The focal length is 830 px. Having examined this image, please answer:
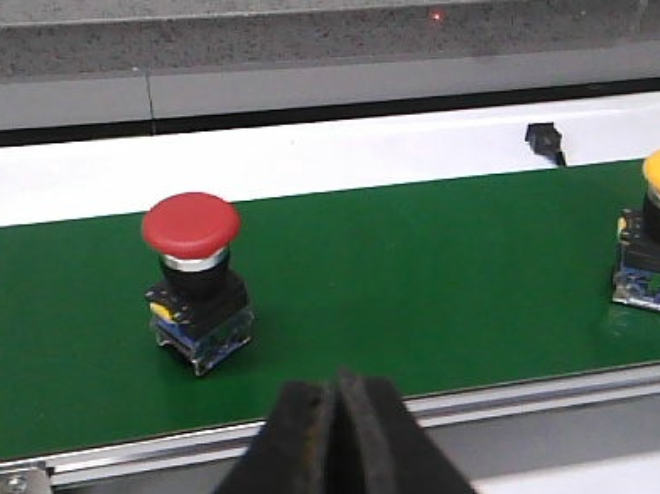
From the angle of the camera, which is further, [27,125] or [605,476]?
[27,125]

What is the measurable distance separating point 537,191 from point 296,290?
157mm

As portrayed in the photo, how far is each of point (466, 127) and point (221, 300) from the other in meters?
0.351

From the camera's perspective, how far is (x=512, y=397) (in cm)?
36.9

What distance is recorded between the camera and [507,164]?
1.999 ft

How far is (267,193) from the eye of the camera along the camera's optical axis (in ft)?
1.892

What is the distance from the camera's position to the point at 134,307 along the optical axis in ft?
1.298

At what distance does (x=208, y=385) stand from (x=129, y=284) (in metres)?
0.077

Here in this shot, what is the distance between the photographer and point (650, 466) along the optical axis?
1.369 feet

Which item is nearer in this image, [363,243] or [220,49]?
[363,243]

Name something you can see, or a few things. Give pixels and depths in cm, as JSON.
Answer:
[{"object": "red button", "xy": [194, 277], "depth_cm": 33.7}]

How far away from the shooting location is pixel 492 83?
2.174ft

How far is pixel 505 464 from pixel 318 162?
0.892ft

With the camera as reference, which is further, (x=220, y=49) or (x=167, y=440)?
(x=220, y=49)

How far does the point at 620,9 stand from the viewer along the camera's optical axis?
0.618 meters

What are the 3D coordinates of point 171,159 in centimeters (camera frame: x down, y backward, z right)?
(-6.4, -60.3, -11.6)

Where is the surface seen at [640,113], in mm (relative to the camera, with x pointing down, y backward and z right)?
(-107, -664, 248)

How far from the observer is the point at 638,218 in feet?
1.319
